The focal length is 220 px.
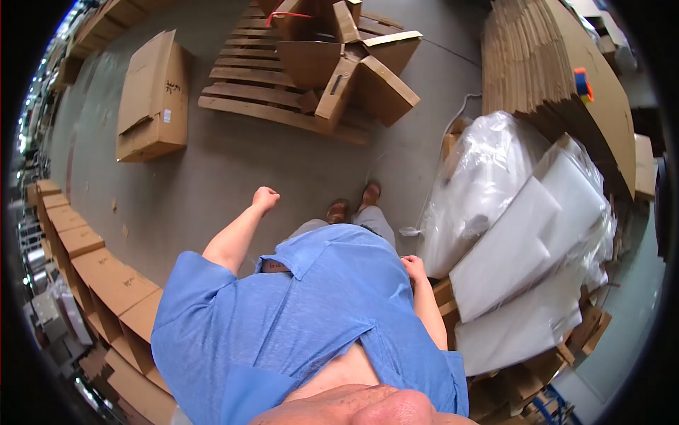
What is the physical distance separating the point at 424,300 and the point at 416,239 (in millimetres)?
1003

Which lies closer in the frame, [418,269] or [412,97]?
[418,269]

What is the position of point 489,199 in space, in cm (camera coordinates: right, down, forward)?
(67.4, -4.0, 81.4)

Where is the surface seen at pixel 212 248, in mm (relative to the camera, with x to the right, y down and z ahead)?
(-271, 86, 402)

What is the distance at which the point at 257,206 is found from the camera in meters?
0.604

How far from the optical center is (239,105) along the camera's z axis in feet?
3.891

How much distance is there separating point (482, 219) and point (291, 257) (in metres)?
0.944

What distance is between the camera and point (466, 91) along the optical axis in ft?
4.240

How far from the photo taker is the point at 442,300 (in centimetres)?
100.8

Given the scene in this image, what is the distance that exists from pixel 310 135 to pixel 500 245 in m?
1.167

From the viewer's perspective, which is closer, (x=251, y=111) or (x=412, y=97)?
(x=412, y=97)

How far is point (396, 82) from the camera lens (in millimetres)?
778

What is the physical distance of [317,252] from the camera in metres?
0.323

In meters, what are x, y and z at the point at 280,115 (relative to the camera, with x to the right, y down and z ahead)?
(-0.364, -0.568, 1.222)

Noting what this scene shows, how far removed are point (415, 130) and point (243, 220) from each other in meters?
1.233

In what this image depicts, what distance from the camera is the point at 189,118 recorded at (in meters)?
1.278

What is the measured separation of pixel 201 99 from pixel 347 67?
3.762 ft

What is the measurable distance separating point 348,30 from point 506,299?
130.7 cm

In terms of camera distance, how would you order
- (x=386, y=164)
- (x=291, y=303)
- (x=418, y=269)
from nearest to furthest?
(x=291, y=303) < (x=418, y=269) < (x=386, y=164)

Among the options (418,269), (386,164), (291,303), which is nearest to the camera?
(291,303)

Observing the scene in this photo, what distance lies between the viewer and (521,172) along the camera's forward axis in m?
0.735

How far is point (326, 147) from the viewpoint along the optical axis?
4.357ft
